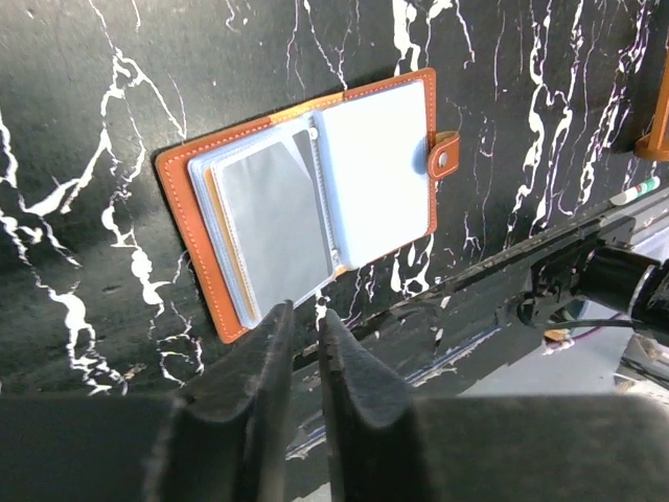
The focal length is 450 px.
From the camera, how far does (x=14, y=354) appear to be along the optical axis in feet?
0.587

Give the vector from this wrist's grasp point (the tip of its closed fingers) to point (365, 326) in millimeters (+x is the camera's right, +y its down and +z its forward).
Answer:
(32, 34, 173)

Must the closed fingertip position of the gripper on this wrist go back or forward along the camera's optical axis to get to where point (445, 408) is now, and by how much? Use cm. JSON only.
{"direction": "back", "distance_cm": 11.6}

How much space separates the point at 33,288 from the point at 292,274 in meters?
0.118

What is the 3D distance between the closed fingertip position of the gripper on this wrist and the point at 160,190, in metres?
0.092

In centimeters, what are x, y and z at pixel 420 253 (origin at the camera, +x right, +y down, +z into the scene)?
(6.1, 0.2, 32.5)

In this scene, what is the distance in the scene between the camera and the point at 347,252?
0.261m

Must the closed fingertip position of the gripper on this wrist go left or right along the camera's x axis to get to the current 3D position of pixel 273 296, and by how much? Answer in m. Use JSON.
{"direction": "left", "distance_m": 0.022}

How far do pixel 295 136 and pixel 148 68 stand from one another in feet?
0.226

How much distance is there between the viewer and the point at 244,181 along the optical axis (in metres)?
0.202

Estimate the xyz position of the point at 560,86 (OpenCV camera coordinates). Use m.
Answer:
(0.177, -0.129, 0.362)

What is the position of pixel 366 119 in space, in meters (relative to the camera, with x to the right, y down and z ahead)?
(0.016, -0.067, 0.234)

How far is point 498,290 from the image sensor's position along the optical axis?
418 mm

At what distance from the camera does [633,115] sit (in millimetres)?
462

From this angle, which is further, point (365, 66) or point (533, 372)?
point (533, 372)

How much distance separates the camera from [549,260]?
449 millimetres

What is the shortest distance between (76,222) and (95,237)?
0.033ft

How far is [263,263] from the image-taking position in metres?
0.226

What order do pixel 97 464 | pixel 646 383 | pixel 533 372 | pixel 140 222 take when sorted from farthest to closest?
pixel 646 383
pixel 533 372
pixel 140 222
pixel 97 464

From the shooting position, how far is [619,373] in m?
0.768

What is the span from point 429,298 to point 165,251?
216 millimetres

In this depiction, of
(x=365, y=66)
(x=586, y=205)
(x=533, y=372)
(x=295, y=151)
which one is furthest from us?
(x=533, y=372)

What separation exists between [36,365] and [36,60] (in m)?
0.124

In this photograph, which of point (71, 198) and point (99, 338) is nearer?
point (71, 198)

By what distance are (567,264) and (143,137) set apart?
1.406 feet

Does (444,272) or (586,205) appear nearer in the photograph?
(444,272)

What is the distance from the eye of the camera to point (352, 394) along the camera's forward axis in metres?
0.072
